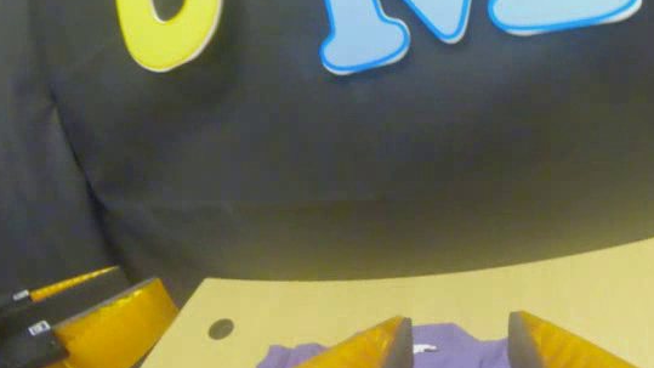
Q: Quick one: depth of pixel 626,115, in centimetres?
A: That's 28.7 cm.
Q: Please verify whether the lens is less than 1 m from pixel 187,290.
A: yes
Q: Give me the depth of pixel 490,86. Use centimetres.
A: Estimated at 32.1 cm.
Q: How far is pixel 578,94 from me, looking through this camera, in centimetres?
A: It's 29.4 cm away.
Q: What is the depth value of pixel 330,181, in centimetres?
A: Depth: 45.6 cm.
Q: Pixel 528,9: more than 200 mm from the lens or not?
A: yes
